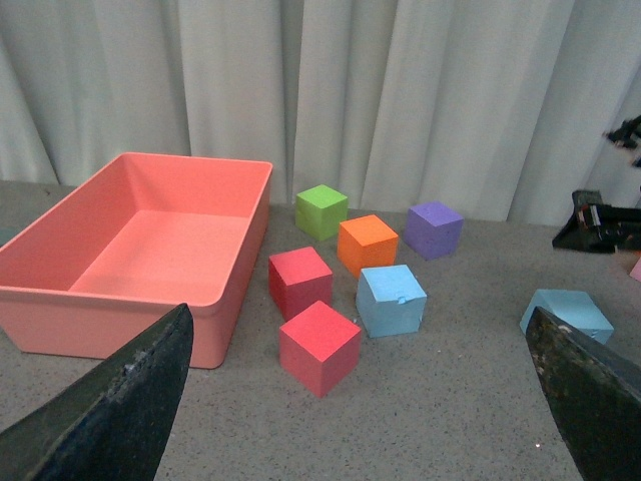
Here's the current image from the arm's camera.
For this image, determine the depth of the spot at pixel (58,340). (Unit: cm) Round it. about 40 cm
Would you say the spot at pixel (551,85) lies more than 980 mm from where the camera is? no
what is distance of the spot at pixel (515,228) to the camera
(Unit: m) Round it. about 0.71 m
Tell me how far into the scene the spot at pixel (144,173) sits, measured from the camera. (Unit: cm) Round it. about 64 cm
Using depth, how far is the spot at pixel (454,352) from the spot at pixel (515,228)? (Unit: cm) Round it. about 35 cm
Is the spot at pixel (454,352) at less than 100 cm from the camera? yes
